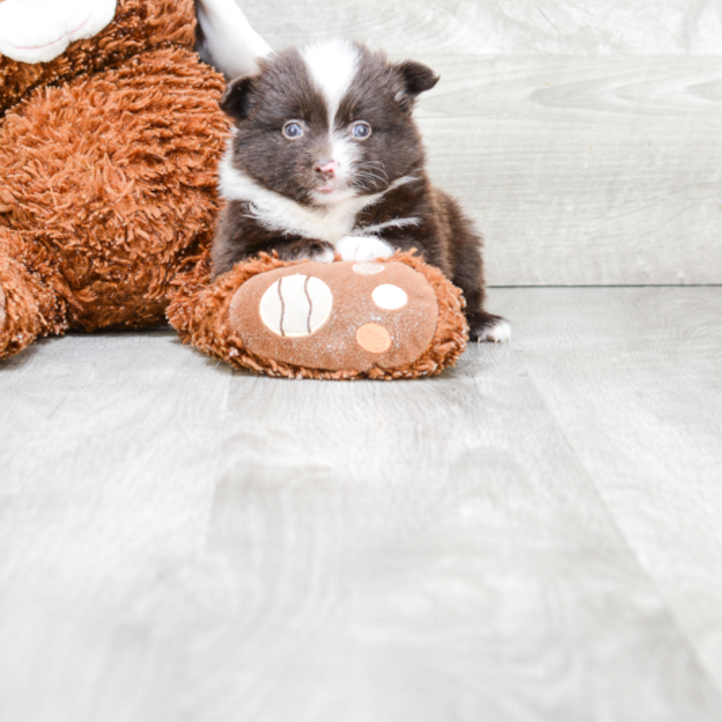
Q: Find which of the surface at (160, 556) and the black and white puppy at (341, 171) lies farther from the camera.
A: The black and white puppy at (341, 171).
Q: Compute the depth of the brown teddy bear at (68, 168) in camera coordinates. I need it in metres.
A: 0.929 metres.
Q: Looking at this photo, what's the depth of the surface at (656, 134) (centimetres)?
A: 111.5 centimetres.
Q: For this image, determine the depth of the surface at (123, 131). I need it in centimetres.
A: 93.8 centimetres.
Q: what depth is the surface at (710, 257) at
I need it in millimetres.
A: 1132 millimetres.
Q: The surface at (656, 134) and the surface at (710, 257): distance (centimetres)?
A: 9.3 centimetres.
